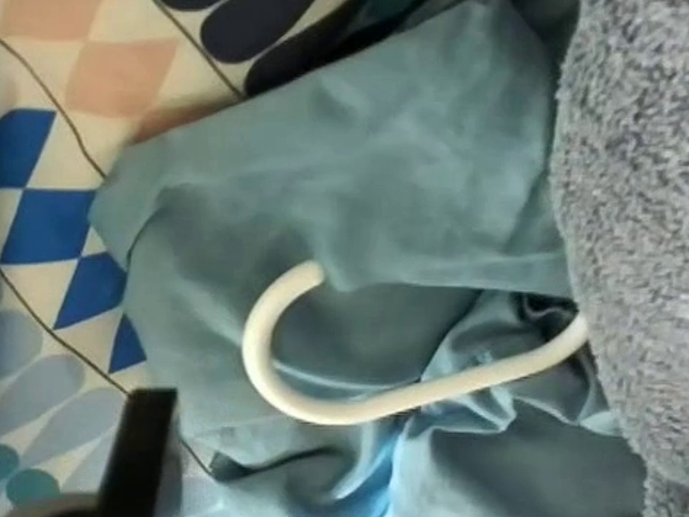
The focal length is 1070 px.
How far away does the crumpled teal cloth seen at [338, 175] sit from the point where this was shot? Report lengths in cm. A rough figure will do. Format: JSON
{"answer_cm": 28}
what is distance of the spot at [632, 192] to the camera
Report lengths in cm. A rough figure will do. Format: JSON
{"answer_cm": 24}
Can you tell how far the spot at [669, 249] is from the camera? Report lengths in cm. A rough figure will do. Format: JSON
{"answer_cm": 23}
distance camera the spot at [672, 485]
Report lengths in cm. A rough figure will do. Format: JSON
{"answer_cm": 31}
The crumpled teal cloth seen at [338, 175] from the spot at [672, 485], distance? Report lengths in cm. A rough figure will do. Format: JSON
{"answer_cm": 13}
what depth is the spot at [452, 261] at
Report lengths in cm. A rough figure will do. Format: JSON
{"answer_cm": 30}
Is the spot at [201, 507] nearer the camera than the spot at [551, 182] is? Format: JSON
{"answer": false}
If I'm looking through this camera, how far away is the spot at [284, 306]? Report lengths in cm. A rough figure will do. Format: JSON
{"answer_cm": 30}
